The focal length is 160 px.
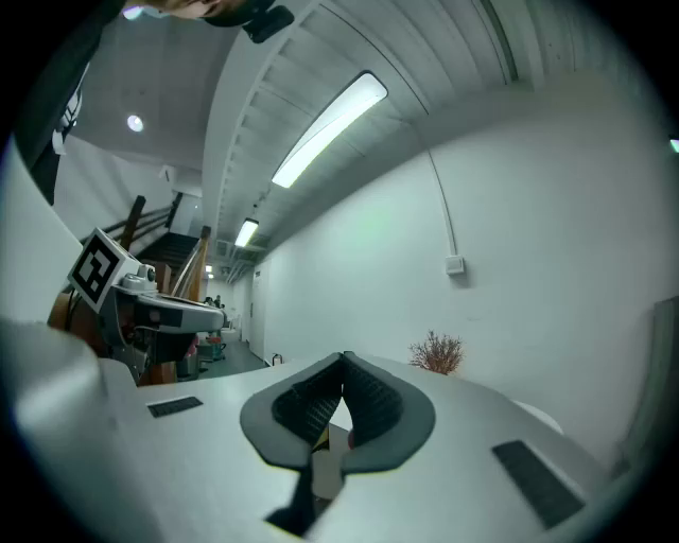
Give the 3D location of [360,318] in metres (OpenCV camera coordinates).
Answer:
(0.121, 0.323, 1.169)

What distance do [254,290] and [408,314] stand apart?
12.670 ft

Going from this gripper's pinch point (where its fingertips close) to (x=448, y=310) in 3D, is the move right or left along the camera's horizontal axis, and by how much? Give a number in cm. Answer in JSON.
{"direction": "right", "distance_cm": 54.1}

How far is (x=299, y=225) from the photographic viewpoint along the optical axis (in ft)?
7.53

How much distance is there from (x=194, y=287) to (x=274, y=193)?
205.0 cm

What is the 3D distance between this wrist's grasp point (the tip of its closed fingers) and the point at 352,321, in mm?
1157

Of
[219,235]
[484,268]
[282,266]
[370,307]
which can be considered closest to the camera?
[484,268]

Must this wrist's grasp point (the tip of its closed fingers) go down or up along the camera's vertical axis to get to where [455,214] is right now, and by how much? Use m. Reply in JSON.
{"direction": "up", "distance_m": 0.388}

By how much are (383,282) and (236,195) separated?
243.3 cm

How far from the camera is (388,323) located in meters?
0.98

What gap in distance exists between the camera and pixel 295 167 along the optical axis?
1193mm

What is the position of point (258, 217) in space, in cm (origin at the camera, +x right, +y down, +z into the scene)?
(-157.8, -106.0, 267.3)

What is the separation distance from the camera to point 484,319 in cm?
59.1

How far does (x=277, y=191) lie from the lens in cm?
200.8

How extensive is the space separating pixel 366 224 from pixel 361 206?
8.40 inches

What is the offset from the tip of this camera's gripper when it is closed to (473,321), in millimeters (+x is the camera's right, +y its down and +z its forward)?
(623, 168, 520)

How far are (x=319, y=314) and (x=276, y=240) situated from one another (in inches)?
85.77

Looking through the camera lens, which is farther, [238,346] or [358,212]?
[238,346]

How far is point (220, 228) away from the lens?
293.7cm

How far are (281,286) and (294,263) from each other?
0.51 meters

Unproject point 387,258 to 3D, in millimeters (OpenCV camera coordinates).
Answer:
(298, -116, 1068)

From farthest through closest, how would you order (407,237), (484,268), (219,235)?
(219,235)
(407,237)
(484,268)

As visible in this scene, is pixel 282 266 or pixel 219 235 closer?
pixel 282 266

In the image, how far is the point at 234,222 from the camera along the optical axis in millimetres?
2742

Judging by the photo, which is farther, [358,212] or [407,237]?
[358,212]

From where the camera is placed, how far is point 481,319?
0.60m

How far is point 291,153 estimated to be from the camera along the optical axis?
41.92 inches
